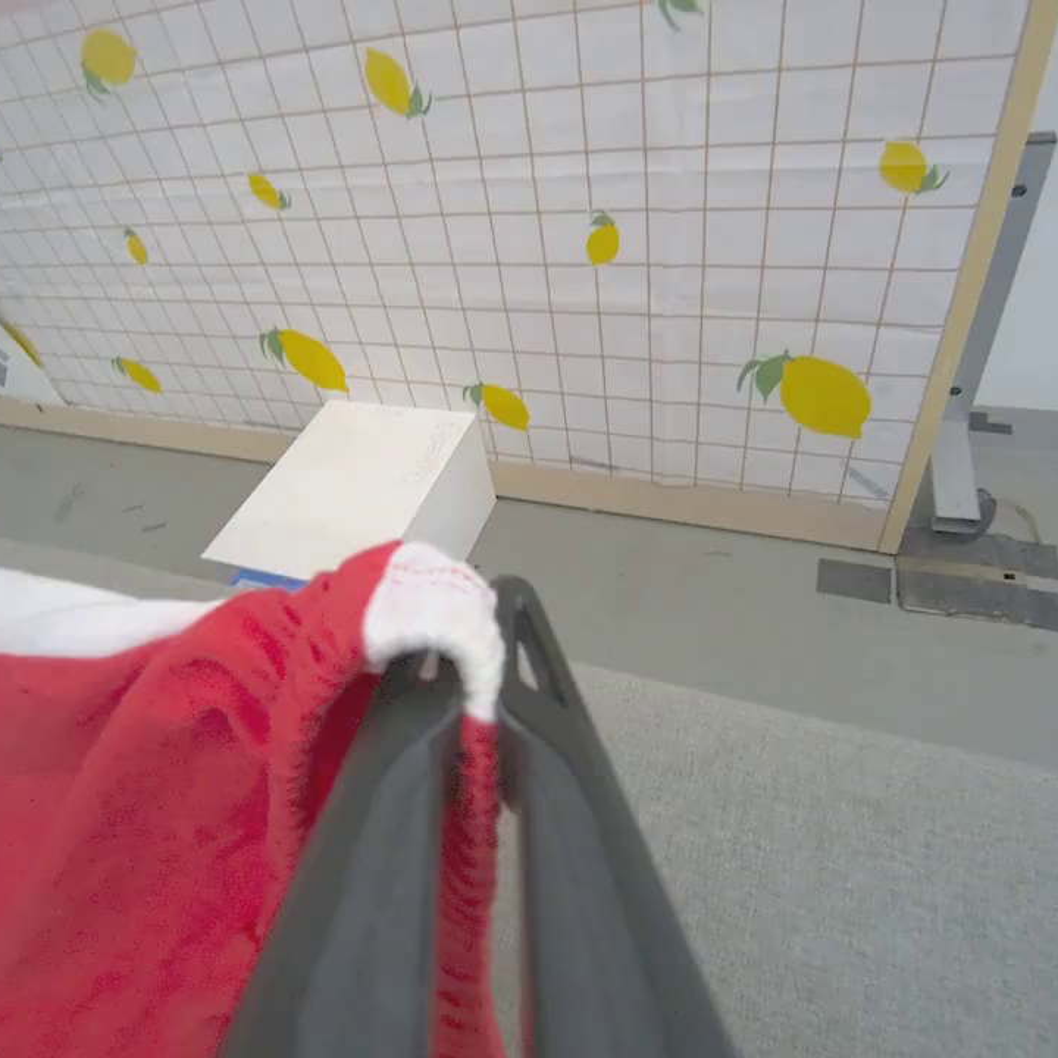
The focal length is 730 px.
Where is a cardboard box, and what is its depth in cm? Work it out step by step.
Position in the image: (375, 479)
Edge pixels: (246, 501), (488, 465)
Span in pixels = sqrt((488 - 246)^2 + (501 - 465)^2) = 245 px
True span ≈ 29.6 cm
Depth = focal length * true span / span in pixels = 730 * 29.6 / 245 = 88.2 cm
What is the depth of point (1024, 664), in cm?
67.3
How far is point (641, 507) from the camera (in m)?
0.881
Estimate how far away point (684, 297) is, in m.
0.670
